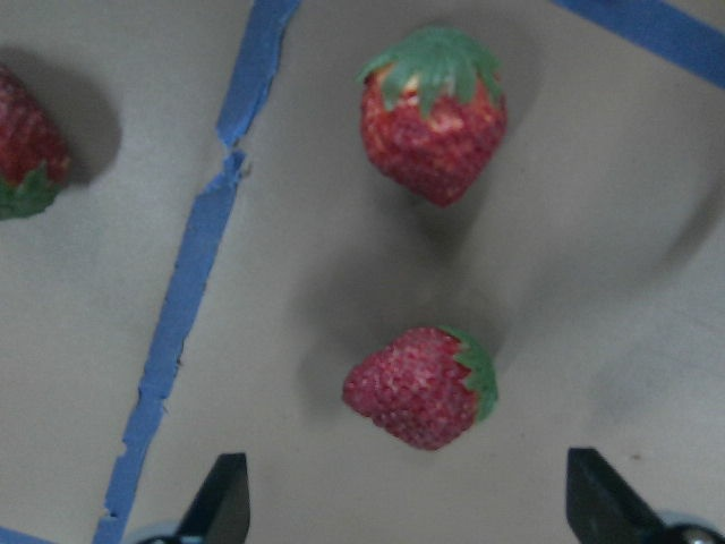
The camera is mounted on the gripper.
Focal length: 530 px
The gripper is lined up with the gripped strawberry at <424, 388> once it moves 0.3 cm right and 3.4 cm up.
